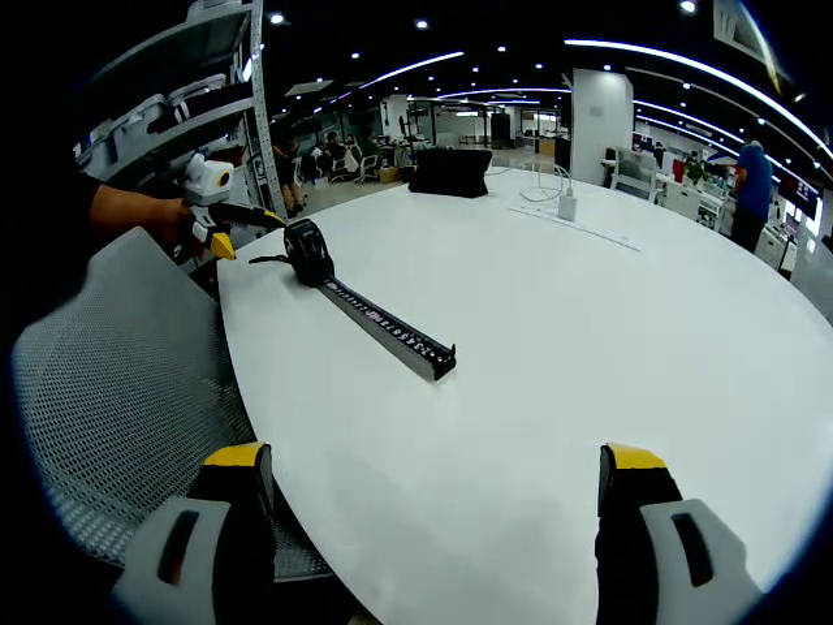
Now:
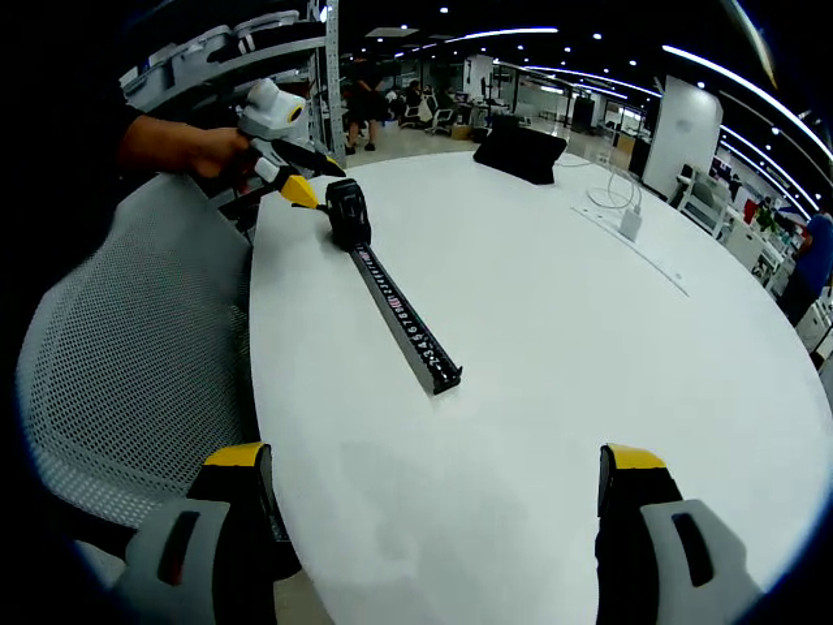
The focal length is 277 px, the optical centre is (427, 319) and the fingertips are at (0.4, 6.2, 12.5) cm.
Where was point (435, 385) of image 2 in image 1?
[434, 370]
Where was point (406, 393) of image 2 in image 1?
[404, 385]
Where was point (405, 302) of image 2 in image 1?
[382, 312]
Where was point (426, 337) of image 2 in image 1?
[412, 334]
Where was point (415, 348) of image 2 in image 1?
[406, 345]
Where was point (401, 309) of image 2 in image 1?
[381, 318]
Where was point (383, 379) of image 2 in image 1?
[380, 381]
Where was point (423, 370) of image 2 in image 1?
[418, 361]
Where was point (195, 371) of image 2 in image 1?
[186, 418]
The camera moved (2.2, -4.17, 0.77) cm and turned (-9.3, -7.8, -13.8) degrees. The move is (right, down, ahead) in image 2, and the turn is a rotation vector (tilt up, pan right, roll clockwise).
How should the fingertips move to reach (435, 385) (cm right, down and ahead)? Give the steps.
Match in image 1: (434, 370)
Lens distortion: small
Corrected for the turn = (434, 370) rotated by (9.3, 7.8, 13.8) degrees = (464, 330)
Disparity in y = 330 - 385 = -55 px
Pixels from centre = 330 - 319 = 11 px
Depth = (focal length * move down - pixels from centre * move ahead) / disparity = (277 * (-4.17) - 11 * 0.77) / (-55) = (-1155.09 - 8.47) / (-55) = -1163.56 / (-55) = 21.2 cm
Right of the camera = (x - centre x) * depth / focal length = (435 - 427) * 21.2 / 277 = 0.6 cm
Down from the camera = (y - centre y) * depth / focal length = (385 - 319) * 21.2 / 277 = 5.1 cm
Offset = (right, down, depth) - fingertips = (0.6, 5.1, 21.2) - (0.4, 6.2, 12.5) = (0.2, -1.1, 8.7) cm
Is that point where the fingertips would close? no
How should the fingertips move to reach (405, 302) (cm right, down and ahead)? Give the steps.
Match in image 1: (382, 312)
Lens distortion: small
Corrected for the turn = (382, 312) rotated by (9.3, 7.8, 13.8) degrees = (428, 261)
Disparity in y = 261 - 302 = -41 px
Pixels from centre = 261 - 319 = -58 px
Depth = (focal length * move down - pixels from centre * move ahead) / disparity = (277 * (-4.17) - (-58) * 0.77) / (-41) = (-1155.09 - (-44.66)) / (-41) = -1110.43 / (-41) = 27.1 cm
Right of the camera = (x - centre x) * depth / focal length = (405 - 427) * 27.1 / 277 = -2.2 cm
Down from the camera = (y - centre y) * depth / focal length = (302 - 319) * 27.1 / 277 = -1.7 cm
Offset = (right, down, depth) - fingertips = (-2.2, -1.7, 27.1) - (0.4, 6.2, 12.5) = (-2.6, -7.9, 14.6) cm
Is that point where the fingertips would close? no
